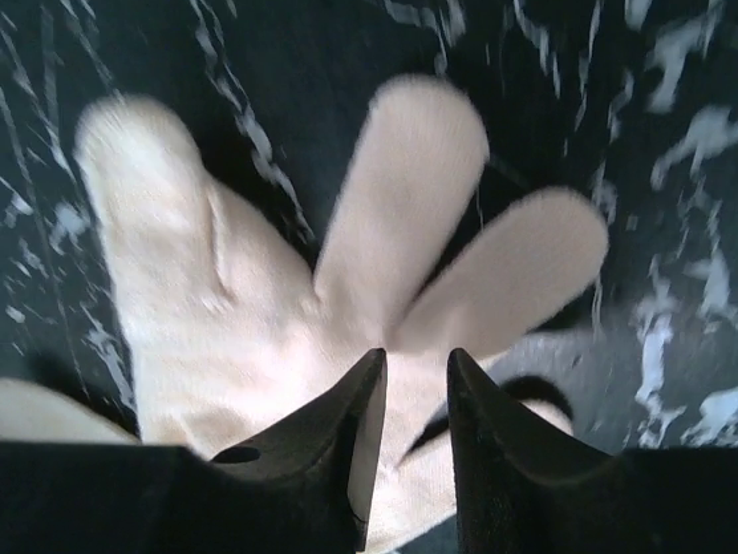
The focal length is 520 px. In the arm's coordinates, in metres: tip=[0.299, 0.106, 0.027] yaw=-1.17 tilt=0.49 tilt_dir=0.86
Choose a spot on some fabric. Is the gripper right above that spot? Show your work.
Fabric: at (236, 335)
Where the gripper would land: (424, 343)
Offset right in the picture ≈ -0.056 m
Offset up in the picture ≈ 0.002 m
Picture right, in the arm's axes = (cos(yaw), sin(yaw)) = (cos(-1.17), sin(-1.17)) = (0.390, -0.921)
Picture up, in the arm's axes = (-sin(yaw), cos(yaw)) = (0.921, 0.390)
Move = offset right × picture right + offset up × picture up = -0.056 × (0.390, -0.921) + 0.002 × (0.921, 0.390) = (-0.020, 0.052) m
Goal = tip + move = (0.299, 0.106) + (-0.020, 0.052) = (0.279, 0.158) m
Length of the move = √((-0.020)² + 0.052²) = 0.056 m
Lined up (within 0.02 m)? 0.056 ≥ 0.02, so no
